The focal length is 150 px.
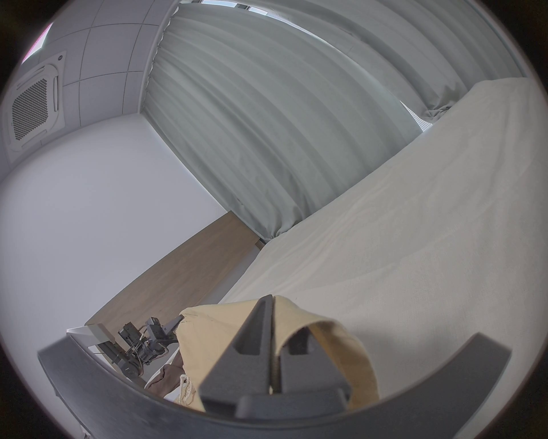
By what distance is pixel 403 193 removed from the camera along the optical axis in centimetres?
32.3

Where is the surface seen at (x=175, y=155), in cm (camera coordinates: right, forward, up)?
(-111.0, 139.7, 73.0)

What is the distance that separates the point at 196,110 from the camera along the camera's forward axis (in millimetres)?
1026

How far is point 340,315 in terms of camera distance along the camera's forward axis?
0.211 metres

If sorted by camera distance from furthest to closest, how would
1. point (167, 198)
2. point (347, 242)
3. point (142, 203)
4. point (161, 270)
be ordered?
point (167, 198) → point (142, 203) → point (161, 270) → point (347, 242)

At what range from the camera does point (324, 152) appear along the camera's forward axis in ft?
2.639

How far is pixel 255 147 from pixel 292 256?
79.1 centimetres

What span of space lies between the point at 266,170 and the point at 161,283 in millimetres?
1050

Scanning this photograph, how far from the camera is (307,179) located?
3.108 ft

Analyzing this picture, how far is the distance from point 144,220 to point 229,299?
91.3 cm

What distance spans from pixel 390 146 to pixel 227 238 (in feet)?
4.310

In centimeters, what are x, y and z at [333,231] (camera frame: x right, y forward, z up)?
(22.1, 52.3, -4.1)

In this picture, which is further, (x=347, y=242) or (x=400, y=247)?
(x=347, y=242)

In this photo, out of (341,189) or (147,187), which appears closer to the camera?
(341,189)

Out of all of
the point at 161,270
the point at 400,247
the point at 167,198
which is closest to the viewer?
the point at 400,247

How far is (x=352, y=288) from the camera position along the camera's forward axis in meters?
0.243

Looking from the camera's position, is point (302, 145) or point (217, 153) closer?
point (302, 145)

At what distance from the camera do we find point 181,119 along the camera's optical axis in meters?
1.133

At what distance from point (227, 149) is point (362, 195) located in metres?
1.036

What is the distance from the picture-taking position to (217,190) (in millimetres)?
1341

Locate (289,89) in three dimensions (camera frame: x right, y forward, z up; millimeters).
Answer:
(95, 683, 754)

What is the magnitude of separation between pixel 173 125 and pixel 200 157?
0.536 metres

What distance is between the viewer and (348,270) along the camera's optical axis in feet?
0.958
